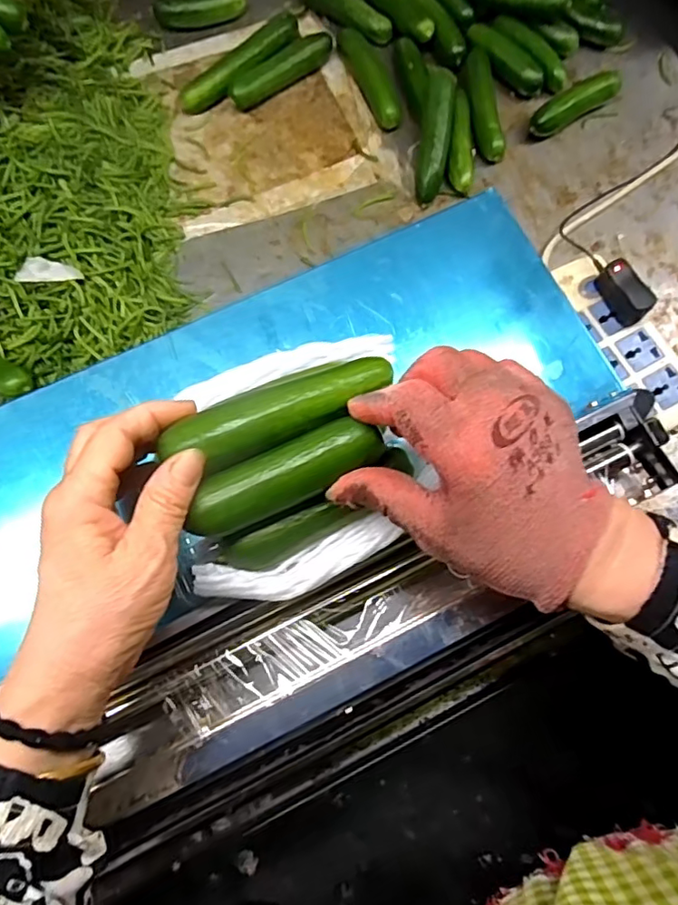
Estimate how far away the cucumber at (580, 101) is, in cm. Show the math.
Edge pixels: (528, 131), (620, 76)
True size ≈ 11.6 cm
Size in the image = √((620 − 528)² + (131 − 76)²) = 107 px
Focal length ≈ 560 px
Distance from the camera = focal length × true size / size in the image = 560 × 11.6 / 107 = 60.7 cm
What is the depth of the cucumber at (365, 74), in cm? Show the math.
Edge pixels: (342, 28), (397, 129)
True size ≈ 12.5 cm
Size in the image = √((397 − 342)² + (129 − 28)²) = 115 px
Distance from the camera = focal length × true size / size in the image = 560 × 12.5 / 115 = 60.9 cm
